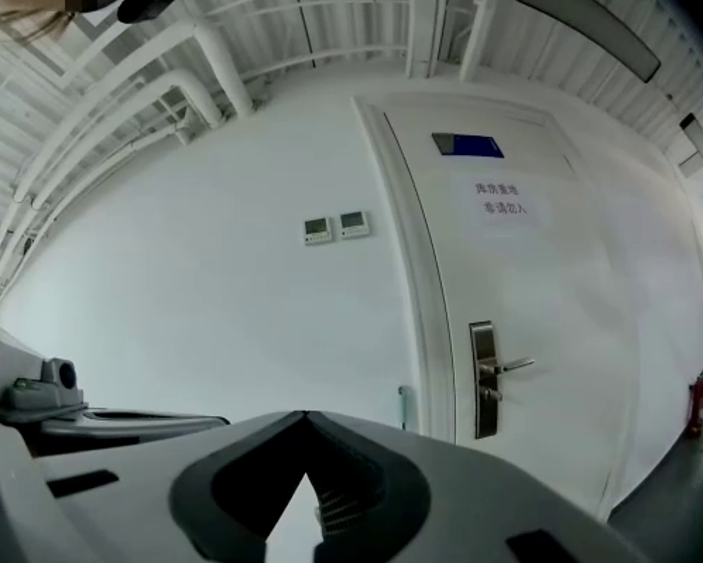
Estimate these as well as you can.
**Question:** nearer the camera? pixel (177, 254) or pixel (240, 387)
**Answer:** Pixel (240, 387)

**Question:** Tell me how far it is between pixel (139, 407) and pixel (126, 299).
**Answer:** 471 millimetres

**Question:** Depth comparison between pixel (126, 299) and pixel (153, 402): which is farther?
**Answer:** Pixel (126, 299)

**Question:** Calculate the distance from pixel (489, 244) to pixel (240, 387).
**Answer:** 896 millimetres

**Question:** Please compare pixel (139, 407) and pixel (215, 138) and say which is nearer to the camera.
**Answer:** Pixel (139, 407)

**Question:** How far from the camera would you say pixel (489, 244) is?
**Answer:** 645 millimetres

